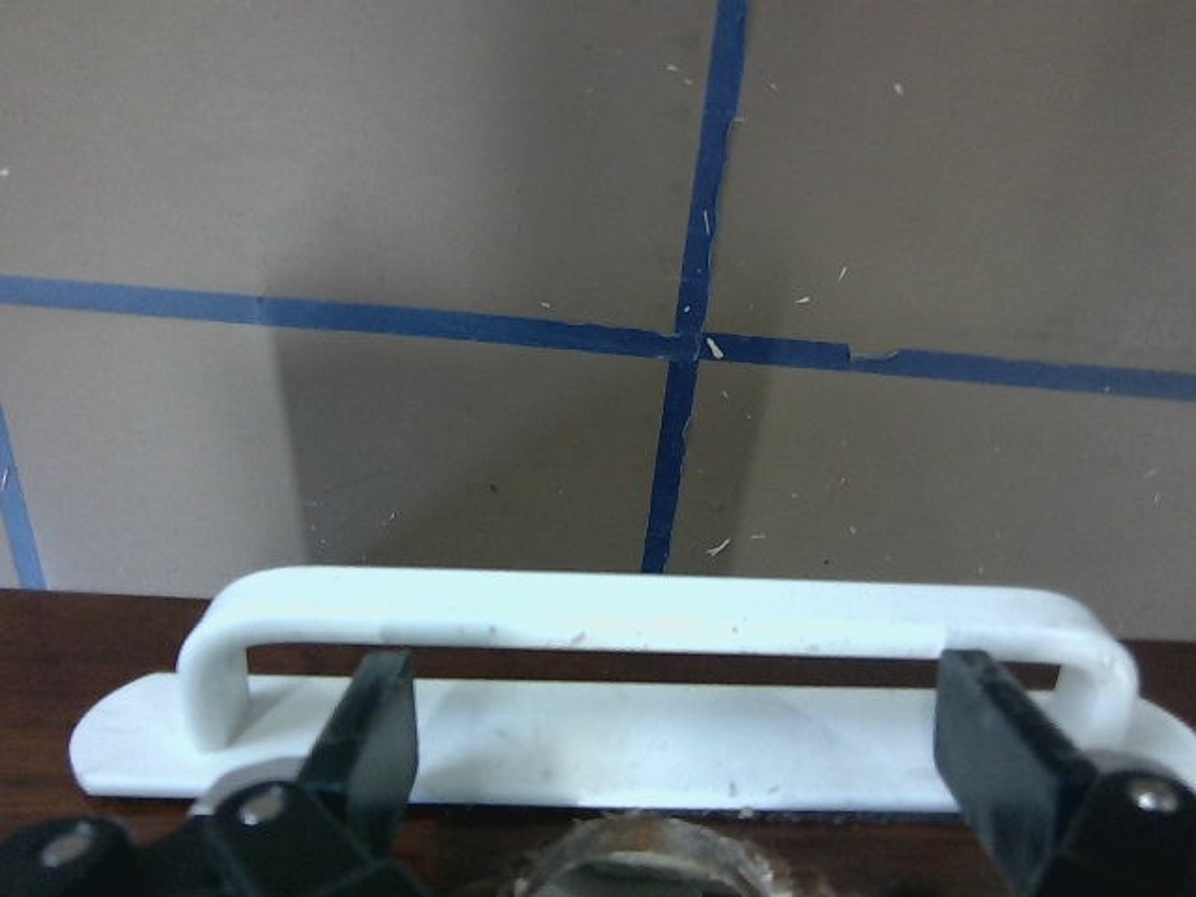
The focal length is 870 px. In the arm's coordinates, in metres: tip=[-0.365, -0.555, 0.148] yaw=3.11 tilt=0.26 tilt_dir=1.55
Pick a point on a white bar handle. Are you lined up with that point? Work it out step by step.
White bar handle: pixel (654, 606)
Spot straight below the gripper: (654, 362)
Error right in the image ≈ -0.004 m
Error up in the image ≈ 0.019 m (measured parallel to the ground, though from here the point appears below the landing spot)
Image right, in the arm's axes = (cos(yaw), sin(yaw)) = (cos(3.11), sin(3.11)) = (-1.000, 0.032)
Image up, in the arm's axes = (-sin(yaw), cos(yaw)) = (-0.032, -1.000)
Move = error right × image right + error up × image up = -0.004 × (-1.000, 0.032) + 0.019 × (-0.032, -1.000) = (0.003, -0.019) m
Target = tip + move = (-0.365, -0.555) + (0.003, -0.019) = (-0.362, -0.574) m
Distance to move = √(0.003² + (-0.019)²) = 0.019 m
Lined up (within 0.02 m)? 0.019 < 0.02, so yes
